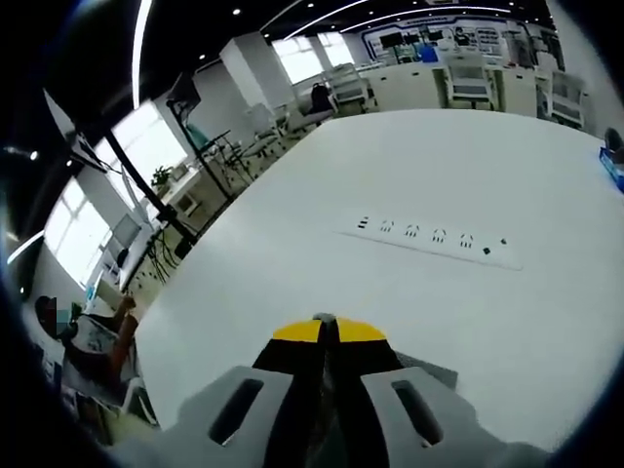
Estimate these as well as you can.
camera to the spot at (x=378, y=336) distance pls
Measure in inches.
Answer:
3.4
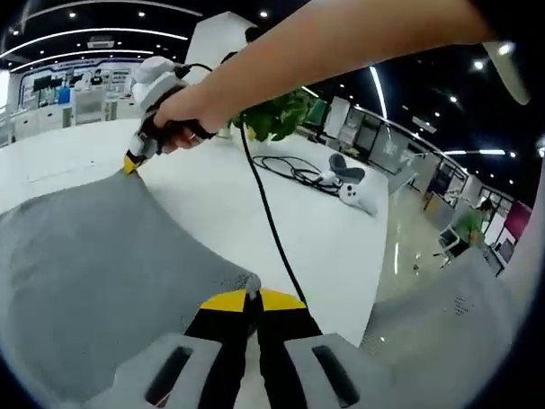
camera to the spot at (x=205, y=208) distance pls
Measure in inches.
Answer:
11.9
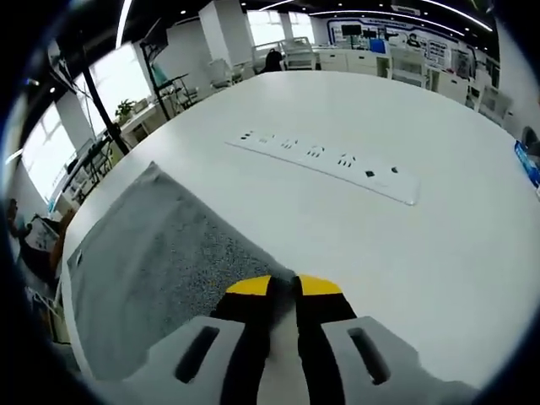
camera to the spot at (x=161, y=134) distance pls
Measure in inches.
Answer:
17.7
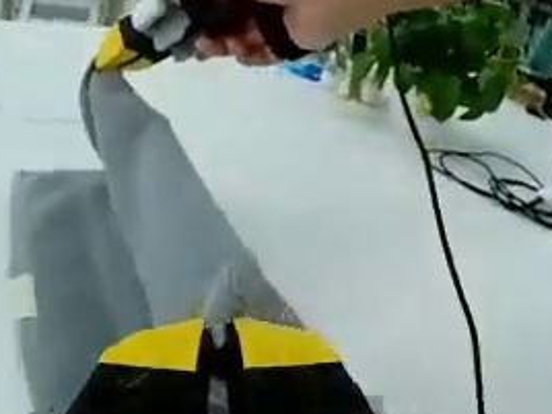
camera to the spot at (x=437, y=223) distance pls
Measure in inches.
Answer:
20.8
